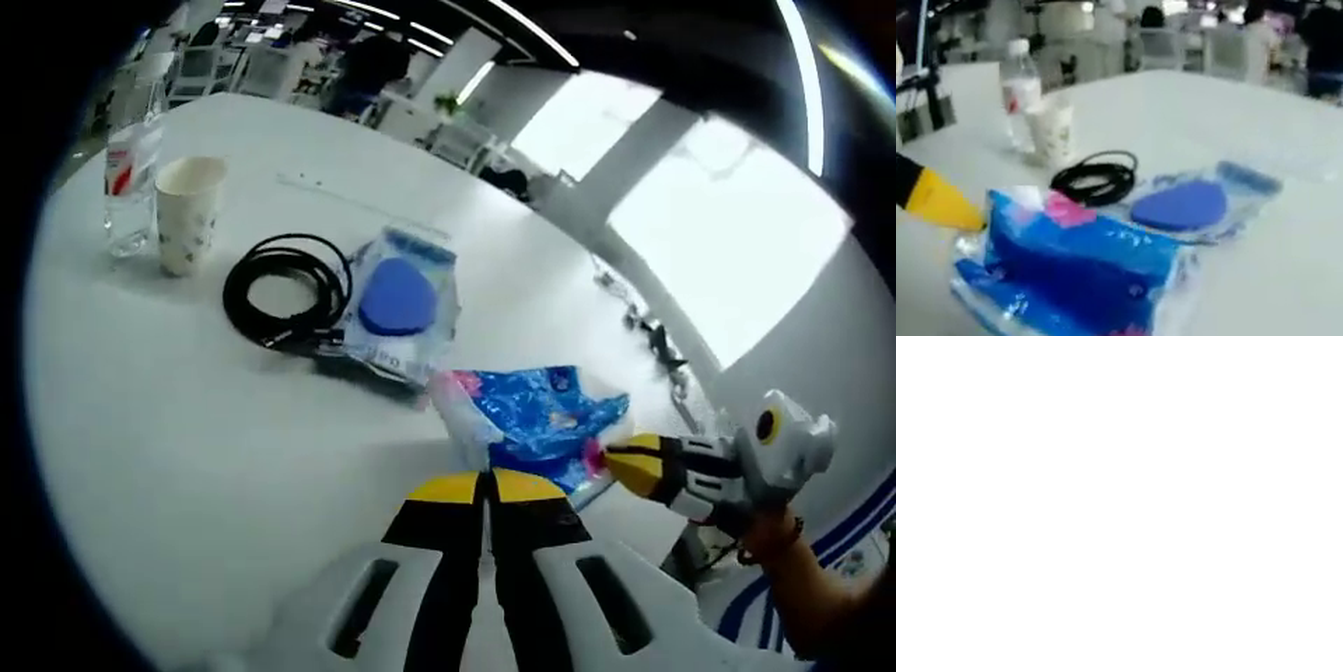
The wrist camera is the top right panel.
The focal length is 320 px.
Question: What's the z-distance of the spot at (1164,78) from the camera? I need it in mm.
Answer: 1053

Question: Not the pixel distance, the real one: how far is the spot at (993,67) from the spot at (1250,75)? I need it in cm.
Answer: 195.4

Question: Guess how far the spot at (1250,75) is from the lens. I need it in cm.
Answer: 242.1

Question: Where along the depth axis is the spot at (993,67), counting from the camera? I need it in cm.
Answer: 203.9

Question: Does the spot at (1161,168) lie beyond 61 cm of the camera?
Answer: No

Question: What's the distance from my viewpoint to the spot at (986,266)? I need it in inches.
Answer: 6.1

